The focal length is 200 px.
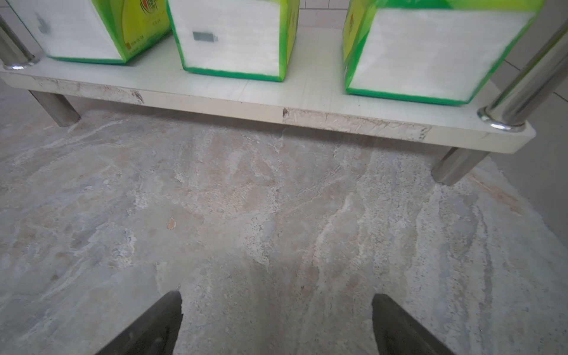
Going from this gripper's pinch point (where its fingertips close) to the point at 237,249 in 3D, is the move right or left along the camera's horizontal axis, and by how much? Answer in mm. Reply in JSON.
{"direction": "left", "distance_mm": 31}

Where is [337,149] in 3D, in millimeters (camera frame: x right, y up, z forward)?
(71, 41, 228)

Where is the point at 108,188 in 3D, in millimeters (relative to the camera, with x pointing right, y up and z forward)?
(-168, -1, 200)

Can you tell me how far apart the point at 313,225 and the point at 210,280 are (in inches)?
3.59

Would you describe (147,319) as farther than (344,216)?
No

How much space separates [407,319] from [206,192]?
173 mm

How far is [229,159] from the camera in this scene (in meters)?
0.22

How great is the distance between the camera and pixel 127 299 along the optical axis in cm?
14.2

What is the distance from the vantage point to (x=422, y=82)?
0.500 ft

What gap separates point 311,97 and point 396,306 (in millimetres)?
150

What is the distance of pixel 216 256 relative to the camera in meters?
0.16

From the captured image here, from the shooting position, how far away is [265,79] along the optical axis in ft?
0.61

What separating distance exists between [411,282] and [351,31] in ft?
0.65

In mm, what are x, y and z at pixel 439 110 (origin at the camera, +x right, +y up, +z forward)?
(132, 58, 160)

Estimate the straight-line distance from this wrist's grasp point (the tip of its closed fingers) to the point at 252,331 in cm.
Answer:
5.3

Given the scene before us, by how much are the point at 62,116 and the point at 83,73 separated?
0.306 ft

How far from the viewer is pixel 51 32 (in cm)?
18.9

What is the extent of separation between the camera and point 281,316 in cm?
13.4

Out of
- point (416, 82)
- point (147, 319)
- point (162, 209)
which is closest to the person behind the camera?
point (147, 319)

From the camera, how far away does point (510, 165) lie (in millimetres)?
213

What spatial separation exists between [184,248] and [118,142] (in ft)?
0.55

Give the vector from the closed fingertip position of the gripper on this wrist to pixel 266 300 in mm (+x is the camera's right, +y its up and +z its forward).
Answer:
(-6, -23, 45)

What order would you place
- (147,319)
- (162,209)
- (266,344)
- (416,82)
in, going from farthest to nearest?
(162,209)
(416,82)
(266,344)
(147,319)

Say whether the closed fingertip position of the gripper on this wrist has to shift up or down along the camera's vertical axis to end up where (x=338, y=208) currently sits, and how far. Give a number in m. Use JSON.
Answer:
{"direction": "up", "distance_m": 0.033}

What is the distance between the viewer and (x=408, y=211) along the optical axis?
0.592ft

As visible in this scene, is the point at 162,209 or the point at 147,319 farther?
the point at 162,209

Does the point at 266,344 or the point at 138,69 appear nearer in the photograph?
the point at 266,344
